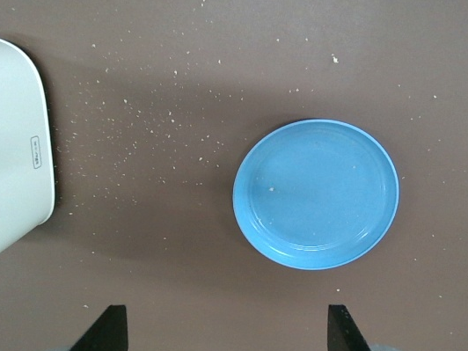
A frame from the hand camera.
the blue plate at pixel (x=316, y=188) in-plane end effector correction: 9.2cm right, then 3.2cm up
axial distance tip to the blue plate: 26.4cm
